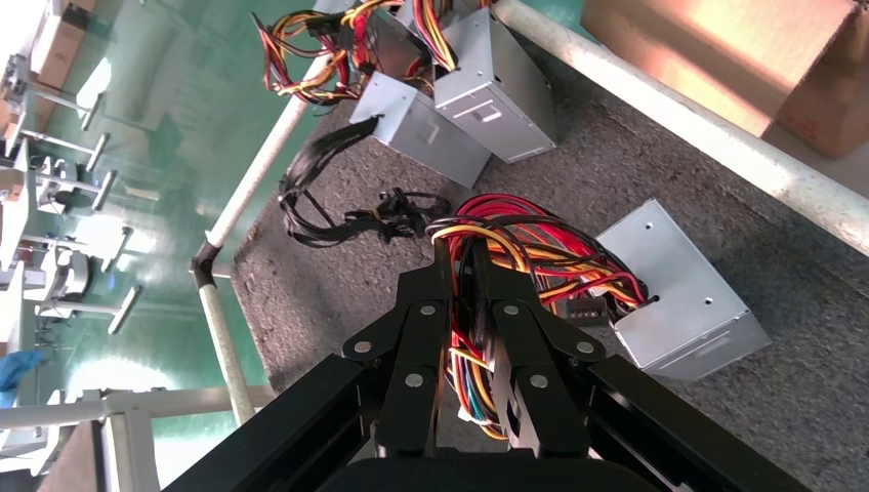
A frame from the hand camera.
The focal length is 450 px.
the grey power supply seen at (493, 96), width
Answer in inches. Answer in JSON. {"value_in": 6.6}
